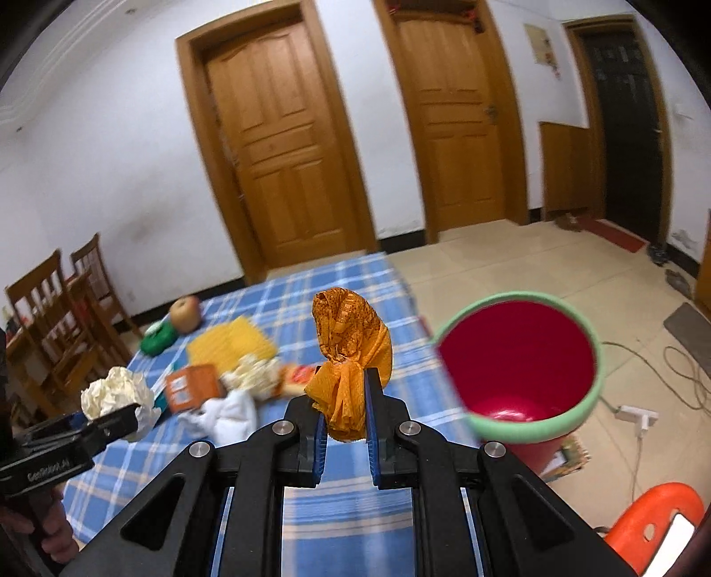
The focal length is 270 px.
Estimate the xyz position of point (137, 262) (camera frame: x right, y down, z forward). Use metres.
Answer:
(-1.691, -0.326, 1.698)

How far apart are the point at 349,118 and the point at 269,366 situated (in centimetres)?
167.8

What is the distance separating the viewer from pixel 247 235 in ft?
6.144

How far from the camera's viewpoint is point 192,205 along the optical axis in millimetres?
1569

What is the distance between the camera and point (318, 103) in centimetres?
150.7

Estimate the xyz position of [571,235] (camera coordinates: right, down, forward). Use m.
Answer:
(1.753, -0.545, 1.598)

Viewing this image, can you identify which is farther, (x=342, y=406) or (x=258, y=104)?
(x=258, y=104)

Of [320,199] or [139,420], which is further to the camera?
[320,199]

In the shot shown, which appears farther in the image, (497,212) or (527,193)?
(497,212)

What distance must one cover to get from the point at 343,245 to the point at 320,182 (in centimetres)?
51.8

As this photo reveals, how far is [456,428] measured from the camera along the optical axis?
20.5 centimetres

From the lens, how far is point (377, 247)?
1900 millimetres

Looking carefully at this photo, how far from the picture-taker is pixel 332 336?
11.8cm

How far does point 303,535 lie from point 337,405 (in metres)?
0.152

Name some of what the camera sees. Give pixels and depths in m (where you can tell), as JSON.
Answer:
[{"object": "orange crumpled bag", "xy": [350, 350], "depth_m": 0.117}, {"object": "white cloth", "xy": [226, 412], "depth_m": 0.231}, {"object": "orange stool", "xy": [653, 519]}]

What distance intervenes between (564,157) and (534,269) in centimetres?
131.5

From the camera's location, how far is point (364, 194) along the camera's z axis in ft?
5.571

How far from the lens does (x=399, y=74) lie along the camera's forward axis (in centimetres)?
127.7
